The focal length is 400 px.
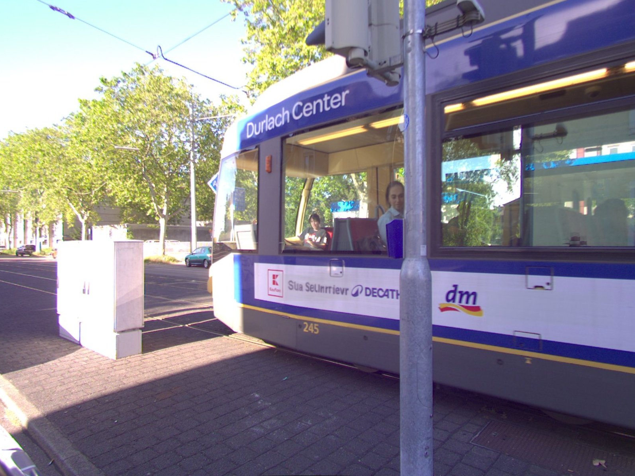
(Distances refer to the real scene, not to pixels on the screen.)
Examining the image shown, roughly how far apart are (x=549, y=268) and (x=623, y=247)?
401 mm

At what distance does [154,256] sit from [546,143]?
1561 inches

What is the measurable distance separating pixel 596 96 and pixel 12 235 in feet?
322

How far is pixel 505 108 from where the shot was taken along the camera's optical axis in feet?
8.95

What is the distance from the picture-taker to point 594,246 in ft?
8.06

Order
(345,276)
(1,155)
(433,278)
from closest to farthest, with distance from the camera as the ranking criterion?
(433,278)
(345,276)
(1,155)

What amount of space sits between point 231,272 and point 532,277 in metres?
3.36

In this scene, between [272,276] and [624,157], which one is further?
[272,276]

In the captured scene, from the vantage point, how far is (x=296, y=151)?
654 cm

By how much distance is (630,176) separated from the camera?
232 centimetres

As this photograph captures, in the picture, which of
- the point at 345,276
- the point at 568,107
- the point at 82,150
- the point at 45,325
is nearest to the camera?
the point at 568,107

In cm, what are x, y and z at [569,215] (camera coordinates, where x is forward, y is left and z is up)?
(257, -161, 14)

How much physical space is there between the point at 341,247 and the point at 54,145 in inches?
1873

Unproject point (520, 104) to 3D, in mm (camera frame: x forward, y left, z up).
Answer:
(2739, -1386, 892)

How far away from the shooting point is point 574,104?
2.52 m

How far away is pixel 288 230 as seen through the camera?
693cm

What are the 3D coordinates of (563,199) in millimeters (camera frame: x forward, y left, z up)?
(2557, -1565, 238)

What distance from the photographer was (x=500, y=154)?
2.58m

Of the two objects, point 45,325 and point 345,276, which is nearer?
point 345,276

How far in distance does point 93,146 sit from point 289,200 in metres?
26.1

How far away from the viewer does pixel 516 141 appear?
2735 mm

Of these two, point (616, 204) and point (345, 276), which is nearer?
point (616, 204)

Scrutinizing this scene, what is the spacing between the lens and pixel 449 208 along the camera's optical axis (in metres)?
3.05
